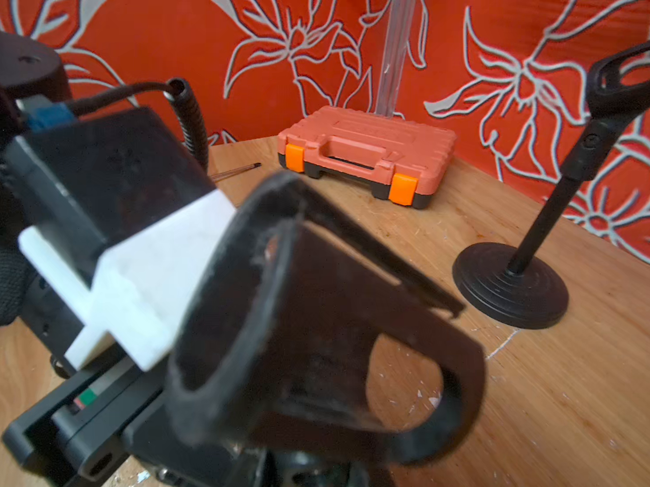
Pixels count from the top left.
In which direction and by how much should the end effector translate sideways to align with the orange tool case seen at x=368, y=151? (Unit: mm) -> Probably 88 mm to the right.
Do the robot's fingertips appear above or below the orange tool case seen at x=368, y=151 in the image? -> The robot's fingertips appear below the orange tool case seen at x=368, y=151 in the image.
